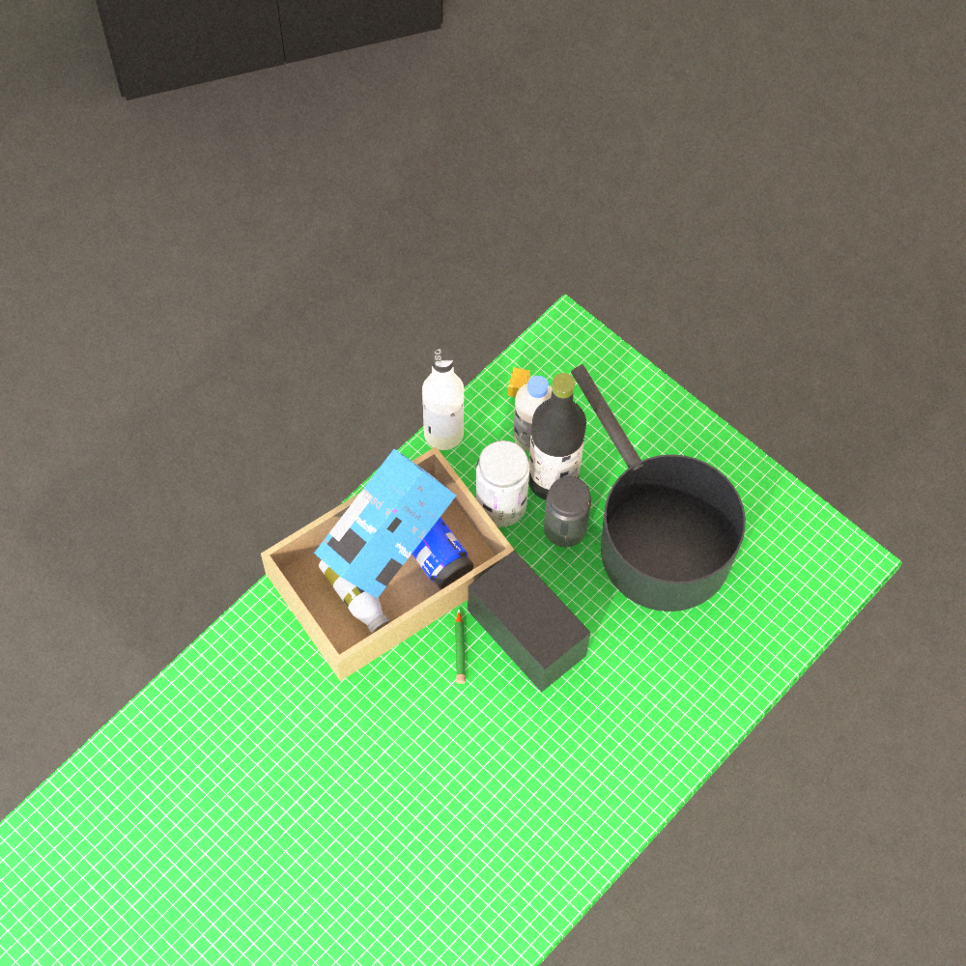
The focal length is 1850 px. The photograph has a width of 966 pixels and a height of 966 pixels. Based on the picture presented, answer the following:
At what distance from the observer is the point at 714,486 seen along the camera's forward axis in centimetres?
267.9

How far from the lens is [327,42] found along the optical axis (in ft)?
13.750

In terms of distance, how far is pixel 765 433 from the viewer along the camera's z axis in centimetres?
383.0

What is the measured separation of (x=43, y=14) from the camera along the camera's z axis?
426.8 centimetres

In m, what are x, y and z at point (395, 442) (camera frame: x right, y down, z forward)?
(-0.180, -0.083, 3.809)

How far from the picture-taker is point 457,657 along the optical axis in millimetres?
2626

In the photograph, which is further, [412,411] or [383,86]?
[383,86]

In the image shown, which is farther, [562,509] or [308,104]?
[308,104]

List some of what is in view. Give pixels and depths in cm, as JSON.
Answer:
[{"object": "bottle", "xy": [556, 438], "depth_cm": 256.7}, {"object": "pot", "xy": [666, 522], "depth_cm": 272.7}]

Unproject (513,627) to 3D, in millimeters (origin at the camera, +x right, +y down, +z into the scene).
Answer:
(42, 200, 2555)

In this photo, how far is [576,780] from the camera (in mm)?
2563

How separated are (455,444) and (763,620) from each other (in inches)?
20.70

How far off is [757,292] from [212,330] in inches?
46.07

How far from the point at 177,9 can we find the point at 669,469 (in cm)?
185.2

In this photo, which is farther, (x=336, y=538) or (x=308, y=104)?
(x=308, y=104)

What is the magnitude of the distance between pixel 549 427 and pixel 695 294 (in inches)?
58.81

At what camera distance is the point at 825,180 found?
4100 millimetres

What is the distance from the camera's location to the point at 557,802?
100.37 inches
